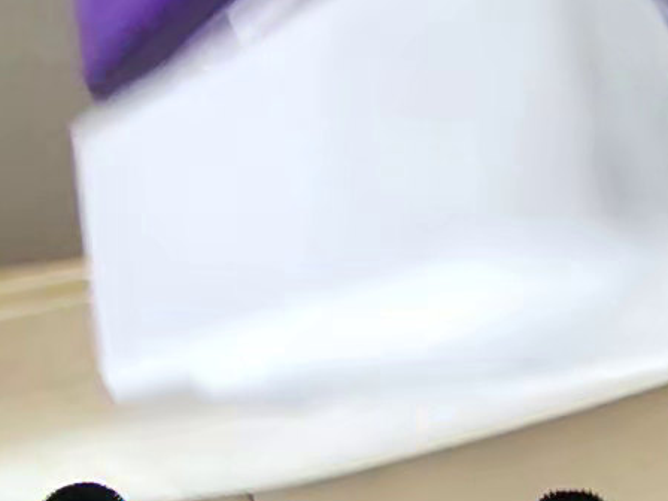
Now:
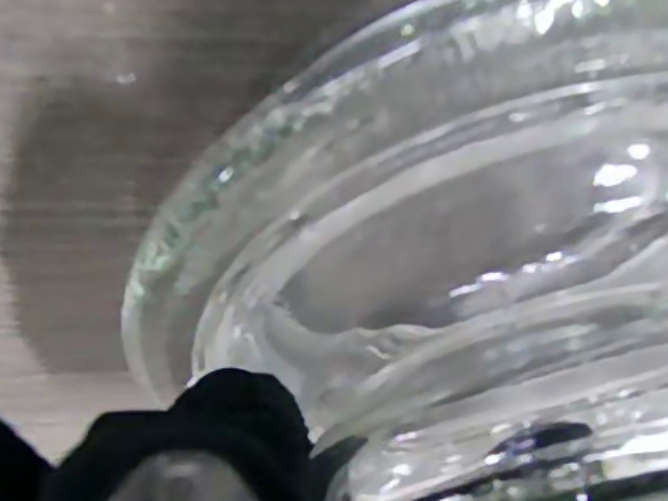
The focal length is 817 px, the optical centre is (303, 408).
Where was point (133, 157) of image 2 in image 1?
out of view
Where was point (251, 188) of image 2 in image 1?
out of view
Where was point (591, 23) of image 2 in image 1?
out of view
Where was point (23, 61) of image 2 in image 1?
out of view
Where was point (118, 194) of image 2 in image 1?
out of view
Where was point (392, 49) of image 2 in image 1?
out of view
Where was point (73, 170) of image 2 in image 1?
out of view
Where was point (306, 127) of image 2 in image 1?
out of view
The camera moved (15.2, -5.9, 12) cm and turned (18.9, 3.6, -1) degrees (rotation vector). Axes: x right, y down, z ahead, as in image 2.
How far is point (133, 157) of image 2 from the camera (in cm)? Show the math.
Same point in image 1: out of view, so can't triangulate
Estimated depth ≈ 8.8 cm
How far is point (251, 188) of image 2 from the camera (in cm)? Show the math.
Same point in image 1: out of view, so can't triangulate
Estimated depth ≈ 8.4 cm
